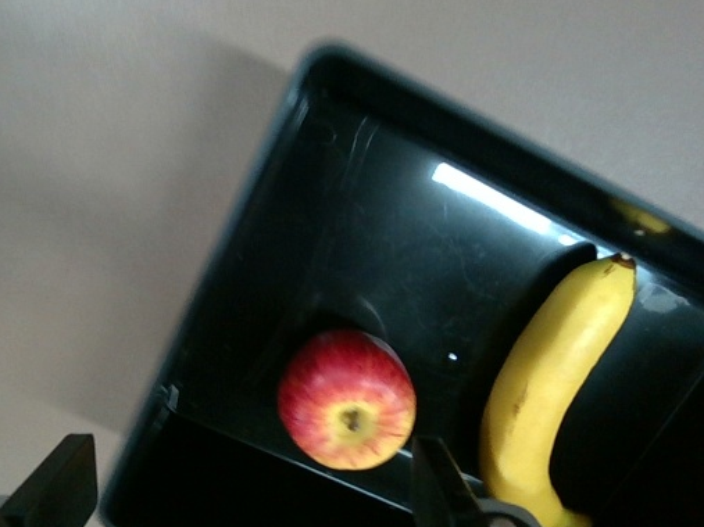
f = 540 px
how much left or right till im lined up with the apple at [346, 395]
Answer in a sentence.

With respect to the gripper tips, the lateral displacement of the apple at [346, 395] is 4.0 cm right.

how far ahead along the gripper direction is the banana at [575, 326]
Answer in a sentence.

The forward offset of the banana at [575, 326] from the gripper's fingertips along the gripper's pointing direction is 13.1 cm.

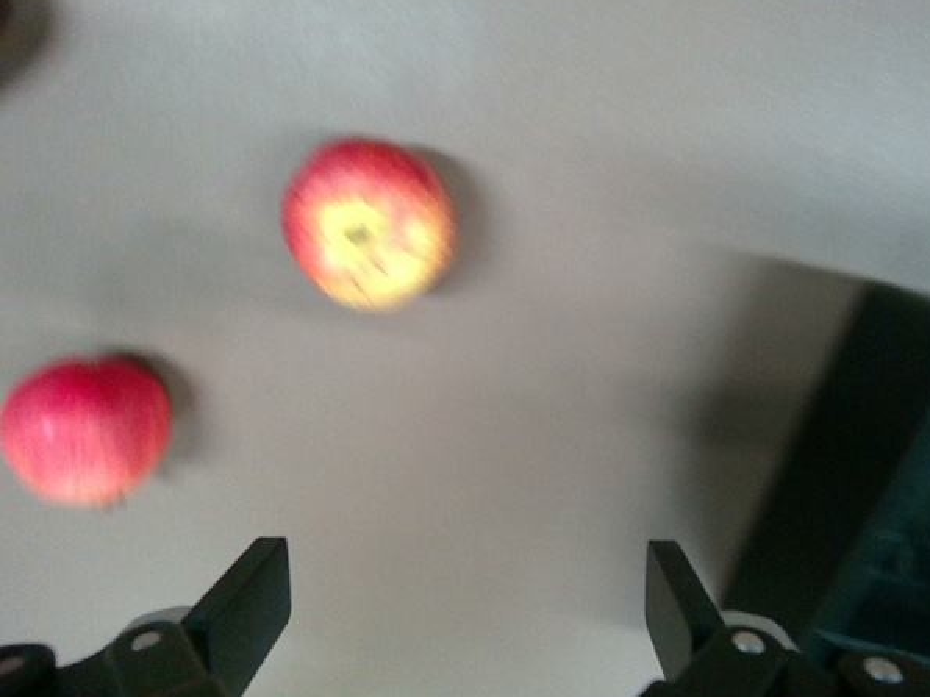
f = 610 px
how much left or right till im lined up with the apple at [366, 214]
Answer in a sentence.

With respect to the gripper tips, the lateral displacement of the apple at [366, 214] is 4.7 cm left.

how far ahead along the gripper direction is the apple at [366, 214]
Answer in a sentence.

The forward offset of the apple at [366, 214] from the gripper's fingertips along the gripper's pointing direction is 9.3 cm.

